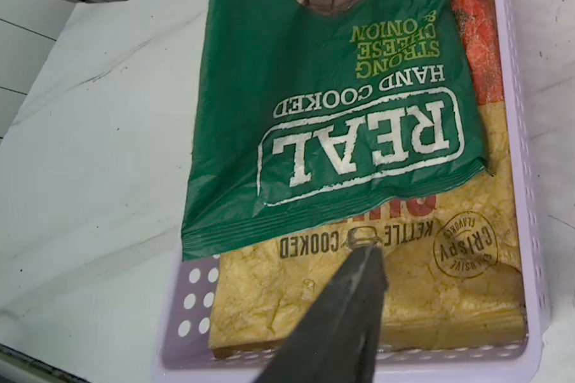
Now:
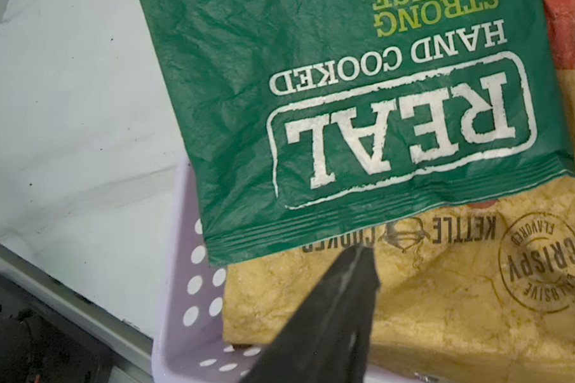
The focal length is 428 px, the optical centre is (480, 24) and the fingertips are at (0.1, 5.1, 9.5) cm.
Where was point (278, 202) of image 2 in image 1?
[258, 199]
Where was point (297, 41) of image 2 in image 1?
[300, 78]
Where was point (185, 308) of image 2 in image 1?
[180, 321]
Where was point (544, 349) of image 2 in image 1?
[463, 304]
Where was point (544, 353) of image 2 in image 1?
[464, 307]
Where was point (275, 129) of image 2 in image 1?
[265, 143]
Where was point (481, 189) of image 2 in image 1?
[423, 190]
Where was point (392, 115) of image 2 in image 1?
[361, 127]
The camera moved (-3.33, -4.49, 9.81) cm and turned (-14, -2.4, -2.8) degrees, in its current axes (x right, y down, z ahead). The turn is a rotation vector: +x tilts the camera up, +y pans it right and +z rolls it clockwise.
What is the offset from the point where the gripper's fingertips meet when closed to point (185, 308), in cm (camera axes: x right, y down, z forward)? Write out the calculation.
Same point in image 1: (180, 321)
Lens distortion: small
With the camera's turn undone = (180, 321) rotated by (14, 2.4, 2.8) degrees = (229, 169)
Shift in y = 169 - 308 = -139 px
Pixels from centre = 169 - 24 = 145 px
Depth = (focal length * move down - pixels from centre * move ahead) / shift = (428 * (-4.49) - 145 * 9.81) / (-139) = (-1921.72 - 1422.45) / (-139) = -3344.17 / (-139) = 24.1 cm
Right of the camera ~ -16.7 cm
Down from the camera ~ 15.0 cm
Offset = (right, down, depth) - fingertips = (-16.7, 15.0, 24.1) - (0.1, 5.1, 9.5) = (-16.8, 9.9, 14.6) cm
Would the fingertips close on that exact spot? no
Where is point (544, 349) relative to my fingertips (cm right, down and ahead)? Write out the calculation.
Same point in image 1: (463, 304)
Lens distortion: small
With the camera's turn undone = (463, 304) rotated by (14, 2.4, 2.8) degrees = (472, 172)
Shift in y = 172 - 349 = -177 px
Pixels from centre = 172 - 24 = 148 px
Depth = (focal length * move down - pixels from centre * move ahead) / shift = (428 * (-4.49) - 148 * 9.81) / (-177) = (-1921.72 - 1451.88) / (-177) = -3373.6 / (-177) = 19.1 cm
Right of the camera ~ 2.8 cm
Down from the camera ~ 13.6 cm
Offset = (right, down, depth) - fingertips = (2.8, 13.6, 19.1) - (0.1, 5.1, 9.5) = (2.7, 8.5, 9.6) cm
Would the fingertips close on that exact spot? no
